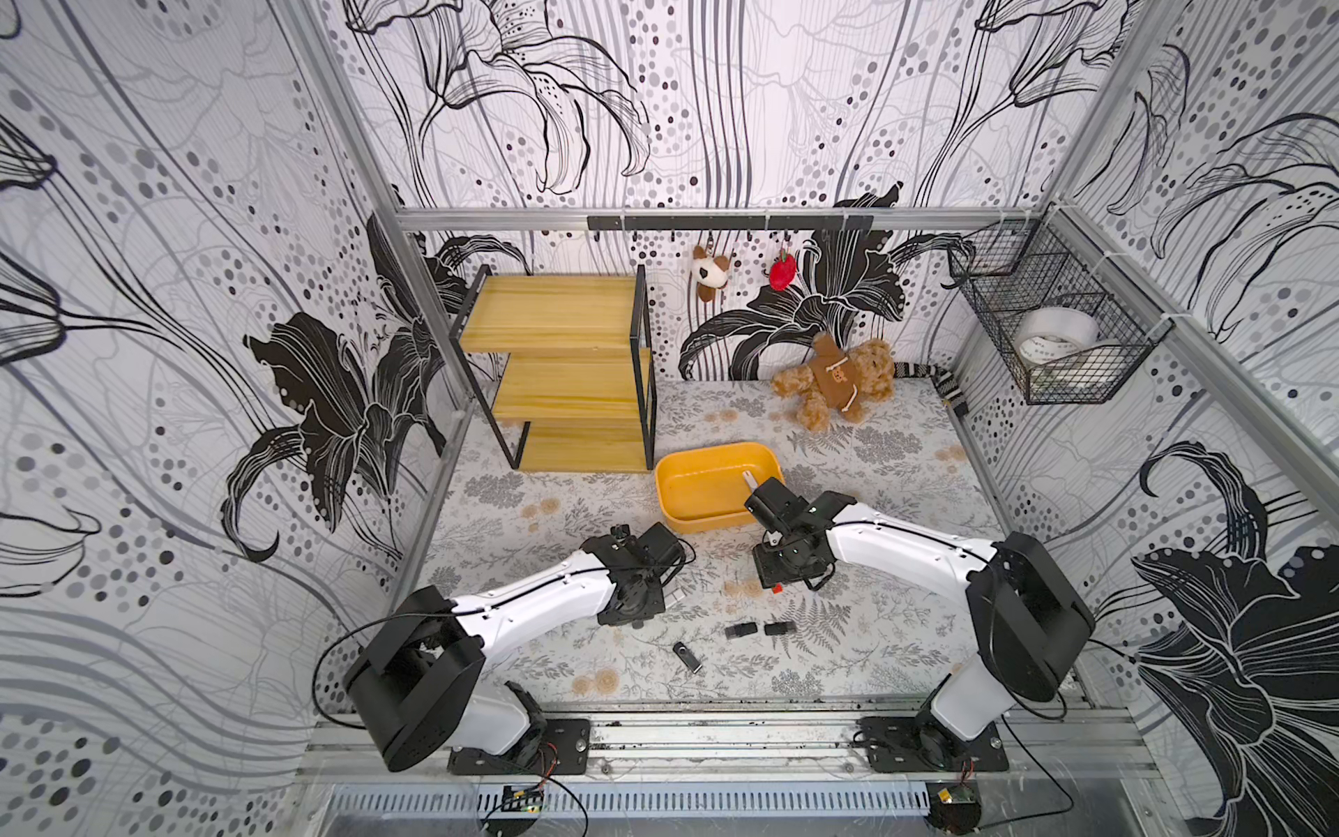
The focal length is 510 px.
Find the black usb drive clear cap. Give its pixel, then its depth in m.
(734, 631), 0.860 m
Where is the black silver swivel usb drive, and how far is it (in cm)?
(691, 662), 82.5 cm
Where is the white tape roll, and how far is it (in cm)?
(1056, 332), 74.1 cm
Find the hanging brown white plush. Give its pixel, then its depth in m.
(710, 273), 0.962 m
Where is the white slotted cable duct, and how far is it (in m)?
(704, 798), 0.716 m
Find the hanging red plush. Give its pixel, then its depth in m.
(783, 271), 0.963 m
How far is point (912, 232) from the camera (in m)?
0.989
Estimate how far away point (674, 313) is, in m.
1.132
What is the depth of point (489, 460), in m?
1.097
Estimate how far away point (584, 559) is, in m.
0.591
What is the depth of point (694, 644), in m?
0.851
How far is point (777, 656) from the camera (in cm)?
83.8
